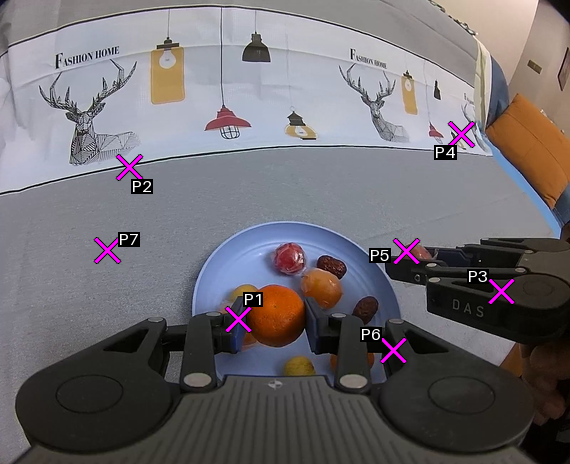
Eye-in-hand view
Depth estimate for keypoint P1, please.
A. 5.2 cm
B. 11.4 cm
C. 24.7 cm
B. 11.4 cm
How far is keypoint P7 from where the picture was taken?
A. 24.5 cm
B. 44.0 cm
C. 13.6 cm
A. 24.5 cm
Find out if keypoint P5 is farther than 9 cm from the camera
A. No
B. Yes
B. Yes
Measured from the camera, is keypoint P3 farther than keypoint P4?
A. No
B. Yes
A. No
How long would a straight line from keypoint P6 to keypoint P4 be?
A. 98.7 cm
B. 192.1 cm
A. 98.7 cm
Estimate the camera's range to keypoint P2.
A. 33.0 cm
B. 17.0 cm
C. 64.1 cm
A. 33.0 cm
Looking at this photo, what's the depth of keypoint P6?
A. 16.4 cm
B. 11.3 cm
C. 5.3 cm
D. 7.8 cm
D. 7.8 cm
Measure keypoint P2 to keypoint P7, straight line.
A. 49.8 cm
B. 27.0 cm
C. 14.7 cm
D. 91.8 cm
C. 14.7 cm
